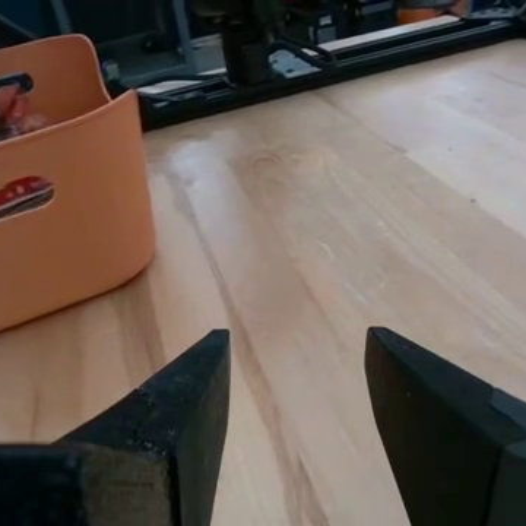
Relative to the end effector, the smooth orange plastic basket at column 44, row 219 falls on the left.
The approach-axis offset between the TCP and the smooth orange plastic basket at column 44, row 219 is 15.3 centimeters.
